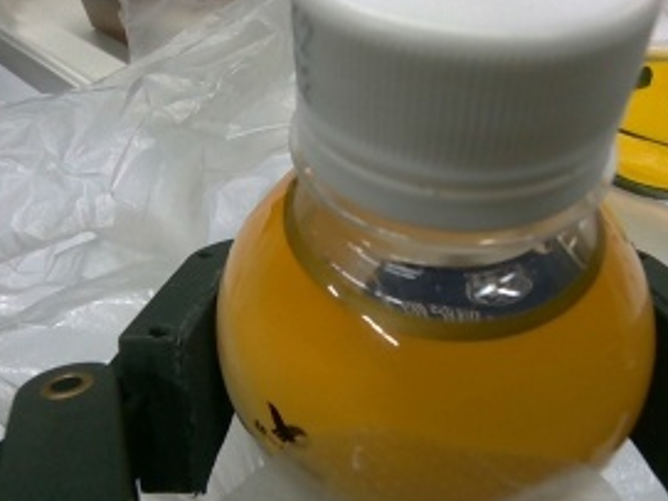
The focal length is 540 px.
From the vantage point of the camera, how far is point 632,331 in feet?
0.225

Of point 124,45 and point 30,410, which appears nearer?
point 30,410

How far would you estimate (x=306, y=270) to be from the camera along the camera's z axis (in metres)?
0.068

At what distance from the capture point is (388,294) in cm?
6.3

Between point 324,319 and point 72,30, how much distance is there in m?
0.403

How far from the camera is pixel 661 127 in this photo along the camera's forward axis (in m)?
0.221

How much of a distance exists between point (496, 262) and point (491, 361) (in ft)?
0.038

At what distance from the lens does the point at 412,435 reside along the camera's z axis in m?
0.063

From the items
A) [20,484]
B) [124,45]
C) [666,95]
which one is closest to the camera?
[20,484]

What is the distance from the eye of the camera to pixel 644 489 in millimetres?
162

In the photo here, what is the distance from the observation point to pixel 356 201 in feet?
0.198

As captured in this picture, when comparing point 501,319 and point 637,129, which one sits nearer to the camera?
point 501,319

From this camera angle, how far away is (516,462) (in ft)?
0.207

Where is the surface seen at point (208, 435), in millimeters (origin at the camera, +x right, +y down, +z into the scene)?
(-18, 27, 81)

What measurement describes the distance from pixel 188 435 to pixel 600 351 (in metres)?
0.056

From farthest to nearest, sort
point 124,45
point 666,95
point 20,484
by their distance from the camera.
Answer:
point 124,45 → point 666,95 → point 20,484

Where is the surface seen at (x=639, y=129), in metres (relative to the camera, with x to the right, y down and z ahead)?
(0.138, -0.054, 0.230)

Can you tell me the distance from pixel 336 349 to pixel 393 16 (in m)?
0.037

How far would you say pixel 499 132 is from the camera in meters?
0.050

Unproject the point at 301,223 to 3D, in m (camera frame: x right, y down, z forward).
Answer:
(-0.004, -0.004, 0.069)

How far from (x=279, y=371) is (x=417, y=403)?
18 mm

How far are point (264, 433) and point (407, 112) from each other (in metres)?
0.045

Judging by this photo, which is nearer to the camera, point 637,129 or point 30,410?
point 30,410
